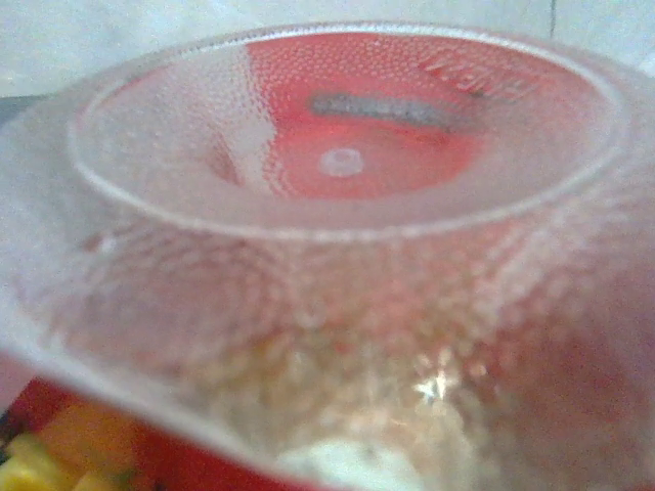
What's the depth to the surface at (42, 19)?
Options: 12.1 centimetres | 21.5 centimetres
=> 21.5 centimetres
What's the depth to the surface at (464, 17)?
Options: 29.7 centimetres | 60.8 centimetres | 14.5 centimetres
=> 14.5 centimetres
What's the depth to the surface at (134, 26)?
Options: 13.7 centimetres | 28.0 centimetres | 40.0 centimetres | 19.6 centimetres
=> 19.6 centimetres
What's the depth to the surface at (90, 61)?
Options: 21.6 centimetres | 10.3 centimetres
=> 21.6 centimetres
